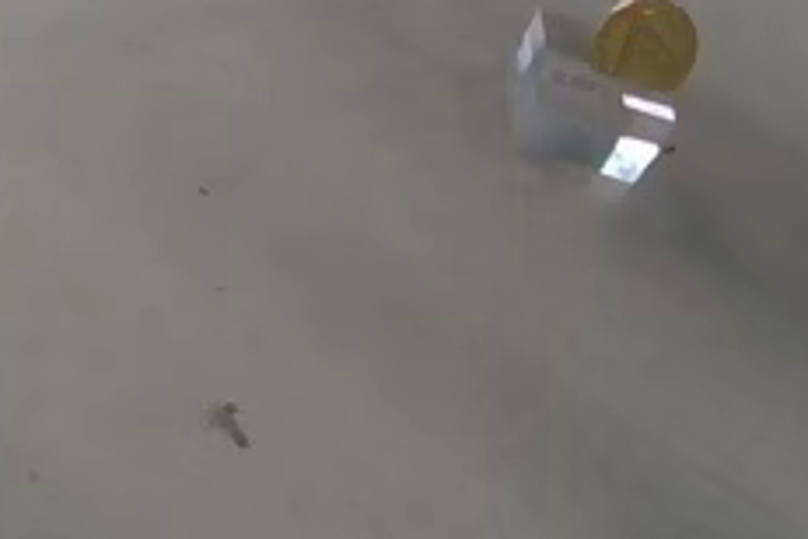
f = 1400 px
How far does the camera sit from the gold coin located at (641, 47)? 28.5 centimeters or so.
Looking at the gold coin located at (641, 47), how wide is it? About 2.0 centimeters.
